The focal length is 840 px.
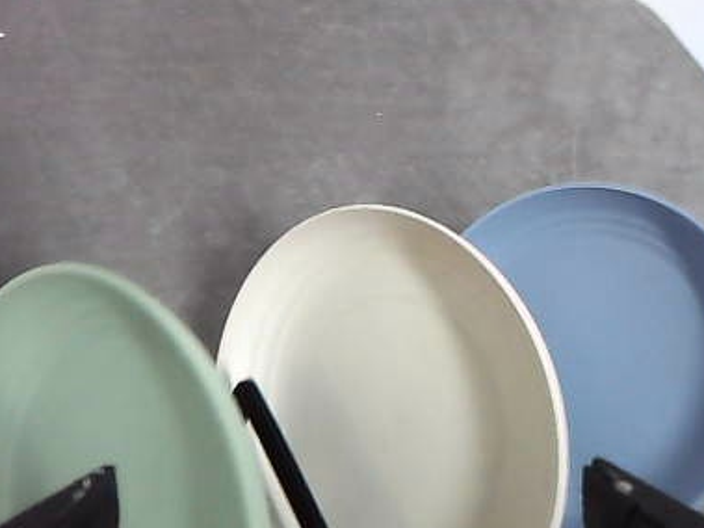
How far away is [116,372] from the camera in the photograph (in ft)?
1.057

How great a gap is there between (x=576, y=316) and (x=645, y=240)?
57mm

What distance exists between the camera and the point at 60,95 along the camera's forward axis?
1.914 ft

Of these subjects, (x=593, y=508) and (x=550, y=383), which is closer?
(x=593, y=508)

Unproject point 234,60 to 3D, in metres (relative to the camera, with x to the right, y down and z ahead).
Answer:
(-0.092, -0.160, 0.679)

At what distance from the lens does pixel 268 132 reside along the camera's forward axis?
0.644m

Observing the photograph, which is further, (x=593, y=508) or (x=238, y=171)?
(x=238, y=171)

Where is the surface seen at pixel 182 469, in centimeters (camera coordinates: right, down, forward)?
(-6.1, 7.4, 30.0)

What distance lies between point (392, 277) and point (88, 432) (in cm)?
15.2

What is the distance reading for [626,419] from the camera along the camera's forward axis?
0.464 m

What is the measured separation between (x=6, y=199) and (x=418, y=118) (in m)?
0.349

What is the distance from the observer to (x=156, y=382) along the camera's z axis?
0.305 meters

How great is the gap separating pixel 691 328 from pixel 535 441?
17.6cm

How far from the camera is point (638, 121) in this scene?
85.9 centimetres

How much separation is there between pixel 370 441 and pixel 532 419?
0.102m

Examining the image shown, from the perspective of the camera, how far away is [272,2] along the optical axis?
0.743m

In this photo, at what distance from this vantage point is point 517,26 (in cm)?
88.0

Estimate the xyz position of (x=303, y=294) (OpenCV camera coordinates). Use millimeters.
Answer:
(-24, 16, 427)

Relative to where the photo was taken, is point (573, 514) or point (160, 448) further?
point (573, 514)

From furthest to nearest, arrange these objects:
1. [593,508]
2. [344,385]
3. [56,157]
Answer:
[56,157] → [344,385] → [593,508]

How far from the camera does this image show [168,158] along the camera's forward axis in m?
0.590

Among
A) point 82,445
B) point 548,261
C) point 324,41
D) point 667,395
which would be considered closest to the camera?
point 82,445

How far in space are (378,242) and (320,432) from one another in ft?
0.340
